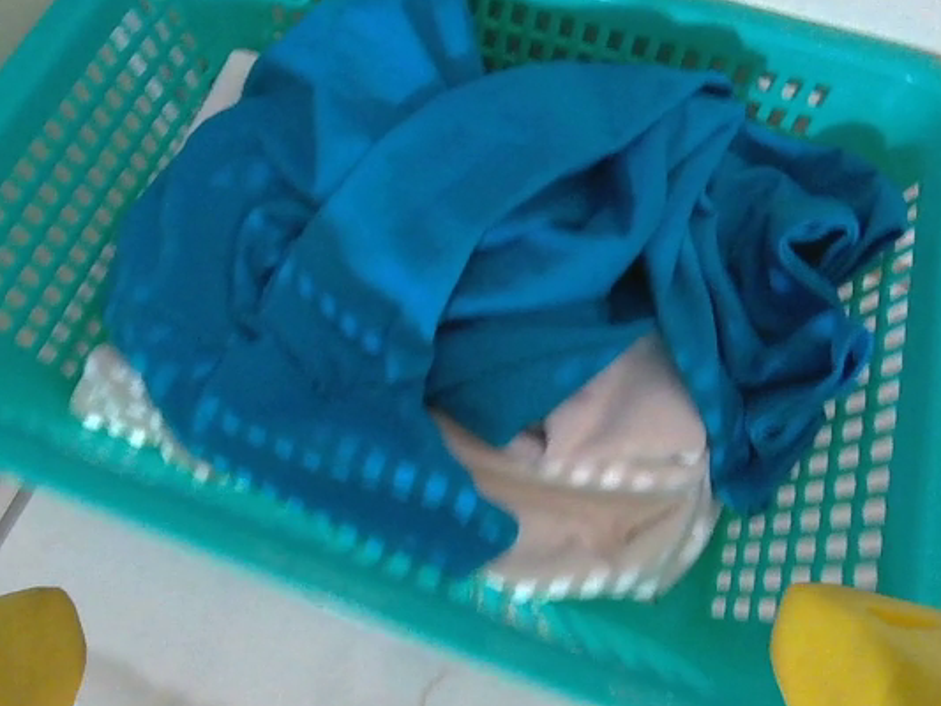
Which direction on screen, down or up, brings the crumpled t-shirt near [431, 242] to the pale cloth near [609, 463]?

down

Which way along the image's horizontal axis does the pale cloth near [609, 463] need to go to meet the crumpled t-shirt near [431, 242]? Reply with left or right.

left

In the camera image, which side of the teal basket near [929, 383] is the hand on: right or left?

left

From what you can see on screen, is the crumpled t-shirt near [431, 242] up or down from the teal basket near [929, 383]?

up

